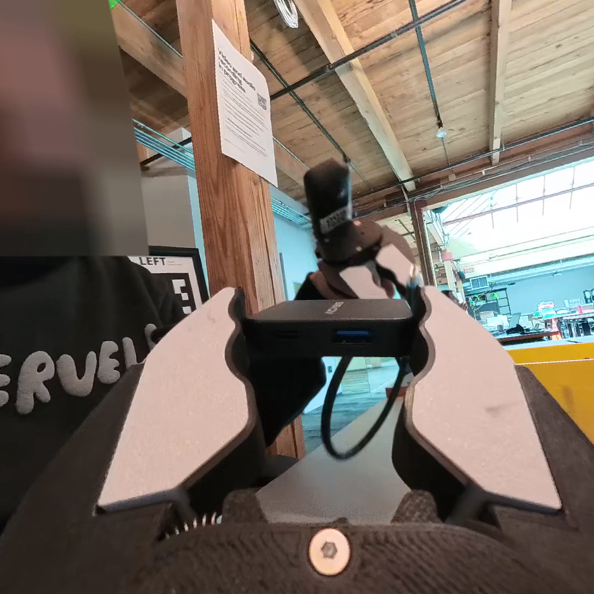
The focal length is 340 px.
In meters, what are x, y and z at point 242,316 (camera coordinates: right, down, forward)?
(-0.018, 0.008, 0.125)

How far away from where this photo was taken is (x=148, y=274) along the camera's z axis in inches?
18.34

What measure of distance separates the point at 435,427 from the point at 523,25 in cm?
427.7

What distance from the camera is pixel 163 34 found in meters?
2.788

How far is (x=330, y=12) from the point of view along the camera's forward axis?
2602 millimetres

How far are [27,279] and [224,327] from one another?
289 millimetres

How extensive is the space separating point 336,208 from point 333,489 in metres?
0.295

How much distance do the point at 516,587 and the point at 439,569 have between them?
10 millimetres

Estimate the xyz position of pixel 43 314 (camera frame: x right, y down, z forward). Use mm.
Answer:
(-211, 17, 315)

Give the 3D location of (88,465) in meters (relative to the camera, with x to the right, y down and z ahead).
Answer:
(-0.039, 0.032, 0.068)

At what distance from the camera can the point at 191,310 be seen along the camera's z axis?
0.973 m

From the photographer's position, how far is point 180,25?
1.255 m

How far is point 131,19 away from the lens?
2590mm

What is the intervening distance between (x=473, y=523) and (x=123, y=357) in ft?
1.221

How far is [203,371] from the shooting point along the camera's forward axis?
89mm

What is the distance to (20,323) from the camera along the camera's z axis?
296 millimetres

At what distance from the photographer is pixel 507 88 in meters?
3.716

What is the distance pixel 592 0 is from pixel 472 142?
1899 mm
